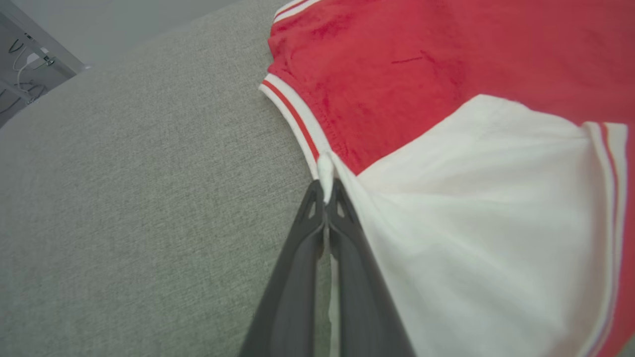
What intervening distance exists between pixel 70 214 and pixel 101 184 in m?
0.027

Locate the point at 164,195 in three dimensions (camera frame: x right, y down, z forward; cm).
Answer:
(-9.2, 1.6, 14.5)

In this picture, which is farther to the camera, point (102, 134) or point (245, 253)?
point (102, 134)

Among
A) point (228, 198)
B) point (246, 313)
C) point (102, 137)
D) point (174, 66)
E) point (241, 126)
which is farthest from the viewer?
point (174, 66)

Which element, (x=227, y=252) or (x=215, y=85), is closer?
(x=227, y=252)

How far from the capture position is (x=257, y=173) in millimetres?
140

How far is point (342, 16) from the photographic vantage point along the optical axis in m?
0.175

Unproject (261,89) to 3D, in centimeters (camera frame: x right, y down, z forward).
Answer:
(-3.5, -5.1, 15.4)

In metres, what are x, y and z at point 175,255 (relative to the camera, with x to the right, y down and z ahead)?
(-0.075, 0.046, 0.128)

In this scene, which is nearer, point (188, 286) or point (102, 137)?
point (188, 286)

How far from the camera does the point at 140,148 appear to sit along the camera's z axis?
6.59 inches

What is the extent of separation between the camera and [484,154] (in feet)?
0.385

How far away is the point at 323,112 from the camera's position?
5.59 inches

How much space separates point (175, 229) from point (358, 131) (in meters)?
0.117

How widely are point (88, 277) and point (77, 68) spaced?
562mm

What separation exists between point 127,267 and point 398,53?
0.679 ft

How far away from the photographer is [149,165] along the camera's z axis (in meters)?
0.158

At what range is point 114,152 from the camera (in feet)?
0.561

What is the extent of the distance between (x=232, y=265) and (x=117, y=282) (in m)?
0.067

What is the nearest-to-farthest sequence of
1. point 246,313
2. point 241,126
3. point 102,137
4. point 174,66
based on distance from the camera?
point 246,313
point 241,126
point 102,137
point 174,66

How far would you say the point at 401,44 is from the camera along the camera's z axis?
0.529ft

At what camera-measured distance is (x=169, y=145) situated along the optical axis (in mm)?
162

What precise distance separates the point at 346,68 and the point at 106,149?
0.600ft
